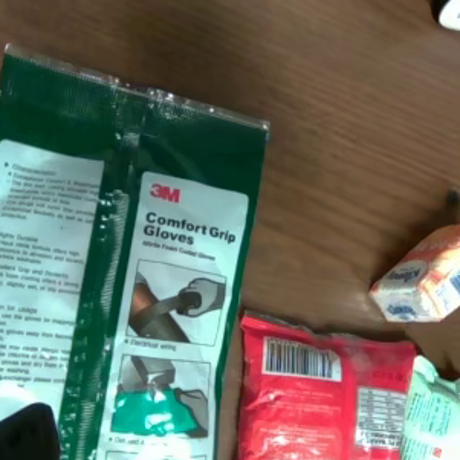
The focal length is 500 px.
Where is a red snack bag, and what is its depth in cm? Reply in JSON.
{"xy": [321, 422], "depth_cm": 26.0}
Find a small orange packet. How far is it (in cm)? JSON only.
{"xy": [450, 263], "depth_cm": 28.1}
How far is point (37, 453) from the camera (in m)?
0.089
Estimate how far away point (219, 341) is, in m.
0.267
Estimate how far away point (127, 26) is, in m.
0.276
